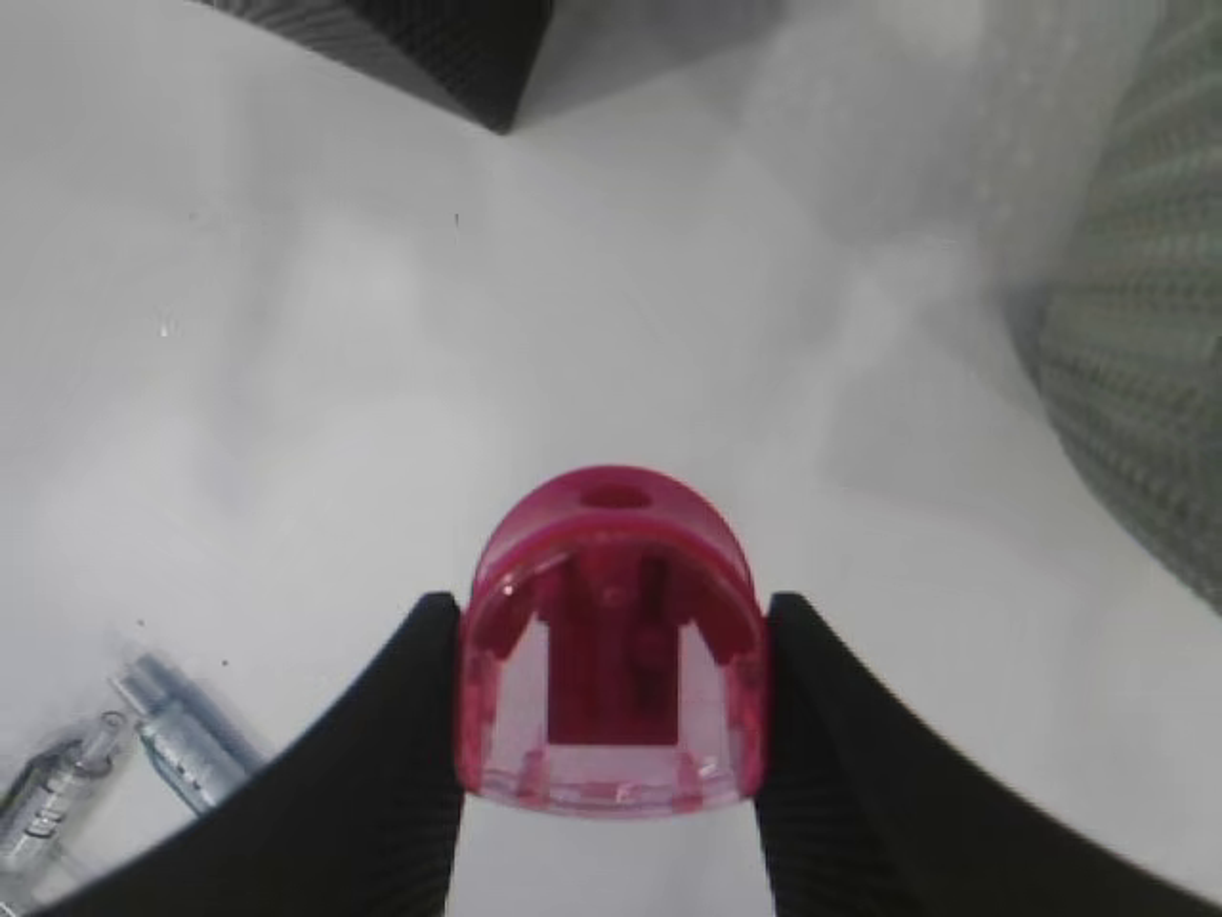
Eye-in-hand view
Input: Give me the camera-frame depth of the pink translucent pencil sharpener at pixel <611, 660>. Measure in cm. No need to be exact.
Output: 11 cm
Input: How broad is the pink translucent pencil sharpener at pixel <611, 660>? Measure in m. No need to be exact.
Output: 0.03 m
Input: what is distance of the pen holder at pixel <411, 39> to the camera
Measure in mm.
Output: 122 mm
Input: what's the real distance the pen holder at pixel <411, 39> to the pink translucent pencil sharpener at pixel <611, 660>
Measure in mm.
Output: 82 mm
